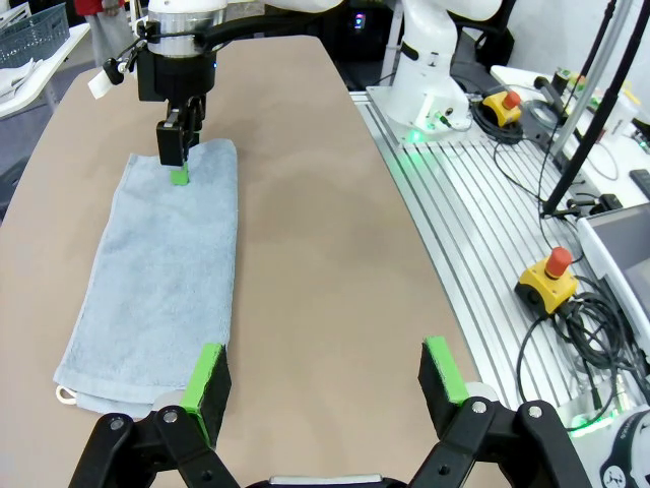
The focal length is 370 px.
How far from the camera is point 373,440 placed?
11.64 inches

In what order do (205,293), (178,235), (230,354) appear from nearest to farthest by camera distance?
(230,354), (205,293), (178,235)

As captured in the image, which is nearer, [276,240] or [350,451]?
[350,451]

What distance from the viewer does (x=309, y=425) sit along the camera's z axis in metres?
0.301

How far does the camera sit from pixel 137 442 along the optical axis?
0.089 meters

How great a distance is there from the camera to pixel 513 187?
71.6cm

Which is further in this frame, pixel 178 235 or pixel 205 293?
pixel 178 235

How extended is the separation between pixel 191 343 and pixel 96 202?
25.9 cm

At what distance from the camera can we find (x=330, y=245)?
41.8 centimetres

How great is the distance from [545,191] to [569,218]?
0.084m

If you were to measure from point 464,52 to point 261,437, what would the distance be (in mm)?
3353

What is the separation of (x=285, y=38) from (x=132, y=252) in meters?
0.640

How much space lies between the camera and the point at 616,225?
594mm

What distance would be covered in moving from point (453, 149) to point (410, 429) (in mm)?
641

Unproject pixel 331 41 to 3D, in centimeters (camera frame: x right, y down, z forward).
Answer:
(4.4, -108.0, 168.9)

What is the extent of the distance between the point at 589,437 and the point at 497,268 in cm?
32.4

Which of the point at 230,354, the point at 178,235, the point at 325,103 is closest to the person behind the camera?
the point at 230,354

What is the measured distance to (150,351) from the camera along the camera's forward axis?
328 mm

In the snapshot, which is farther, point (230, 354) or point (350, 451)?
point (230, 354)

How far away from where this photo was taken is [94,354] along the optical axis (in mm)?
318

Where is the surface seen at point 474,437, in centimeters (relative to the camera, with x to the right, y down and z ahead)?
(4.0, 5.0, 8.4)

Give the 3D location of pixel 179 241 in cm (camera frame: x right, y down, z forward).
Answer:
(-16.7, -1.1, 40.7)

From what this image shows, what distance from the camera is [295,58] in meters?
0.699
